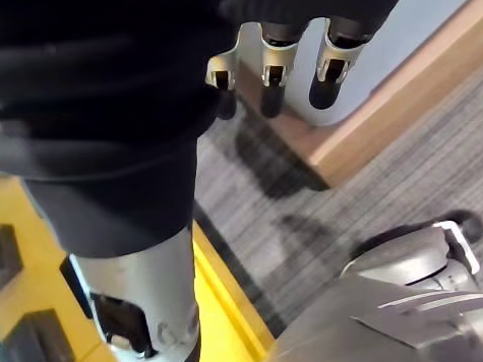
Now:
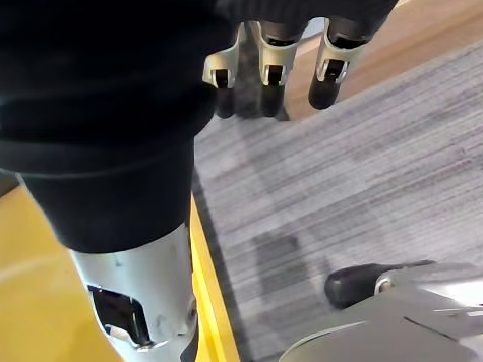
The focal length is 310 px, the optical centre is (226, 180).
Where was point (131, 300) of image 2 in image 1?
on the gripper
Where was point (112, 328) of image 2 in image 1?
on the gripper
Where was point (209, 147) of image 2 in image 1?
[252, 243]
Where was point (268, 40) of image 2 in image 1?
on the gripper
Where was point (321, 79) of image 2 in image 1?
on the gripper
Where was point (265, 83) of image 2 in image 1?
on the gripper
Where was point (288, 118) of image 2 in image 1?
[329, 187]
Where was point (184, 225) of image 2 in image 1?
on the gripper
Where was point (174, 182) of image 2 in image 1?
on the gripper
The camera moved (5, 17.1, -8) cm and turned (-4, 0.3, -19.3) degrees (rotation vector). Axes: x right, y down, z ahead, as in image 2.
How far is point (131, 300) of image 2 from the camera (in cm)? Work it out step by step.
In image 1: it moves with the camera, so can't triangulate
Depth ≈ 6.7 cm
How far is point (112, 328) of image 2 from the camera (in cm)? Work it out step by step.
In image 1: it moves with the camera, so can't triangulate
Depth ≈ 7.3 cm
